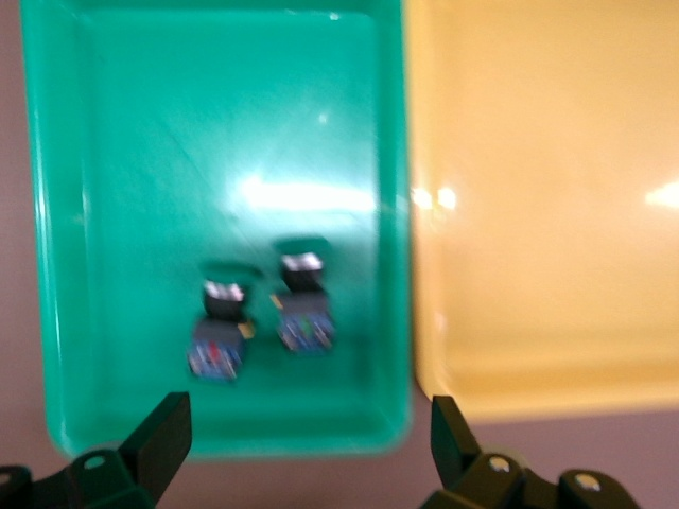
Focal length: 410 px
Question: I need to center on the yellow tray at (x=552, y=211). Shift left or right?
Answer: Right.

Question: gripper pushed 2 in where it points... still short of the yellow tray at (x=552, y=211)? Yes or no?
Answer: Yes.

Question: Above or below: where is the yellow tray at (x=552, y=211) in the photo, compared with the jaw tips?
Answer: Above.

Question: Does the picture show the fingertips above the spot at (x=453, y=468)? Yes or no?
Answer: Yes.

